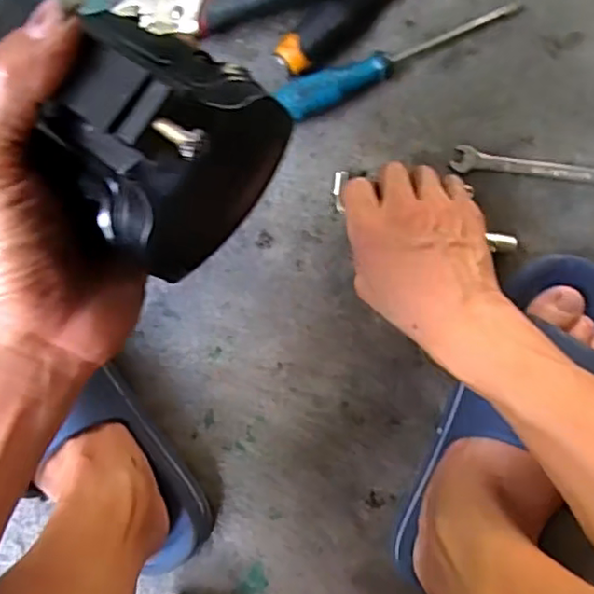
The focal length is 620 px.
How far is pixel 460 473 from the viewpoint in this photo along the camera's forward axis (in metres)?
0.436

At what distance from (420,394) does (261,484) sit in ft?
0.494

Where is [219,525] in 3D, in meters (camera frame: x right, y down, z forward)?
(-0.066, 0.194, 0.523)

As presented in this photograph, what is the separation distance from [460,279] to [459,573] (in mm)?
180

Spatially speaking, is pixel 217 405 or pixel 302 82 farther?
pixel 217 405

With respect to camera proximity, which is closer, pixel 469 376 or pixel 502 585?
pixel 502 585

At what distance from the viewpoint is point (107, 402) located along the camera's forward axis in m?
0.485

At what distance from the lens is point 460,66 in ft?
1.581

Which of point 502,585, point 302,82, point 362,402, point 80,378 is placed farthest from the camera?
point 362,402

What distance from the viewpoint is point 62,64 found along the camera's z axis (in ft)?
0.642

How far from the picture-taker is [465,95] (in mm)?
484

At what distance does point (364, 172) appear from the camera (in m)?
0.490

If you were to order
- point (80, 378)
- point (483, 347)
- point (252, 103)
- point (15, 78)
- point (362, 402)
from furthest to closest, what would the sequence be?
point (362, 402), point (483, 347), point (80, 378), point (252, 103), point (15, 78)

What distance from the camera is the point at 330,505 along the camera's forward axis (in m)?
0.523

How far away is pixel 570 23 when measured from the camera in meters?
0.479

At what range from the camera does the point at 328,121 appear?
1.599 ft

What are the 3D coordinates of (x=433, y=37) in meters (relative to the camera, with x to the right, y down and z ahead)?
(0.099, -0.192, 0.475)

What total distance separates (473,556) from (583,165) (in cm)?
29.8

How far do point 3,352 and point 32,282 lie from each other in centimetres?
3.0

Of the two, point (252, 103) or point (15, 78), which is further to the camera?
point (252, 103)

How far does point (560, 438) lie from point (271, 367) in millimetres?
228

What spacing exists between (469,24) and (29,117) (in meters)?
0.369

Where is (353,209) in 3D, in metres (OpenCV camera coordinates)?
(0.038, -0.060, 0.431)
